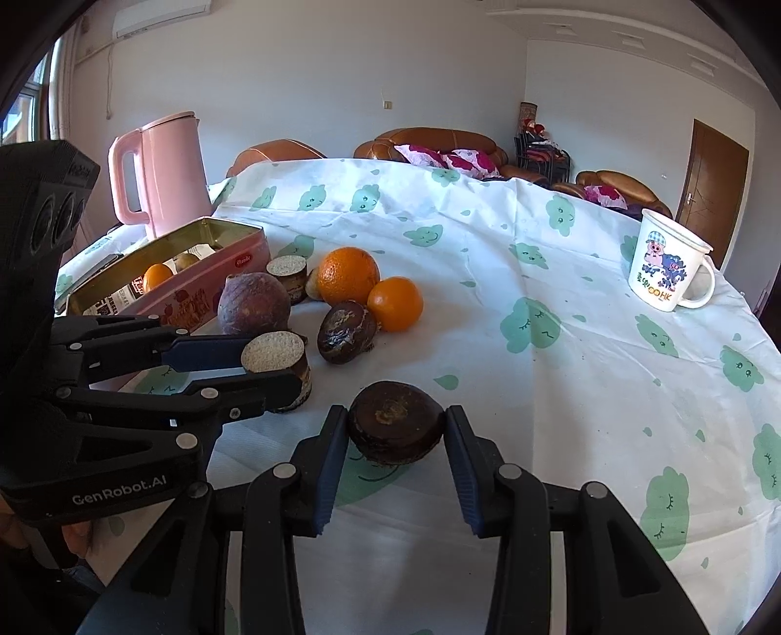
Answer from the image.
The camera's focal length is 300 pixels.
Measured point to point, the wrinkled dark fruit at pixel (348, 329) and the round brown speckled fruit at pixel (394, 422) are 7.1 cm apart.
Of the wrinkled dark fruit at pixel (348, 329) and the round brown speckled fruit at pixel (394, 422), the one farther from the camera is the wrinkled dark fruit.
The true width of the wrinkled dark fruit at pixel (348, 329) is 3.6 cm.
